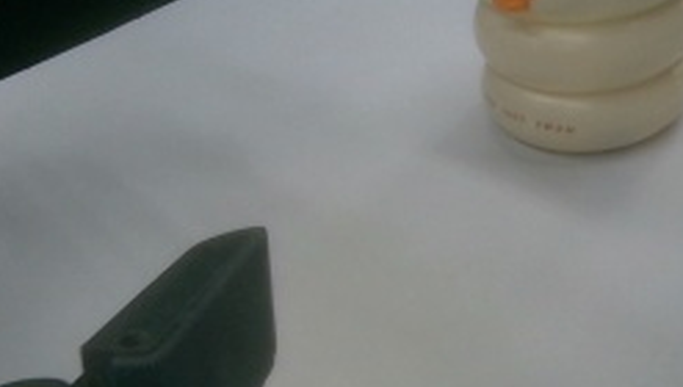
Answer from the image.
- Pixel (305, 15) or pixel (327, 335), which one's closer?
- pixel (327, 335)
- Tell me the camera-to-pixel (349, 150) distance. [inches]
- 12.6 in
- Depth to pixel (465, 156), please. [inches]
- 11.5 in
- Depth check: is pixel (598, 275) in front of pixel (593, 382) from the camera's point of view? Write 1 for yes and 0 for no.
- 0
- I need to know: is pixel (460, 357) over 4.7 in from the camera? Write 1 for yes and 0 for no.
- 1
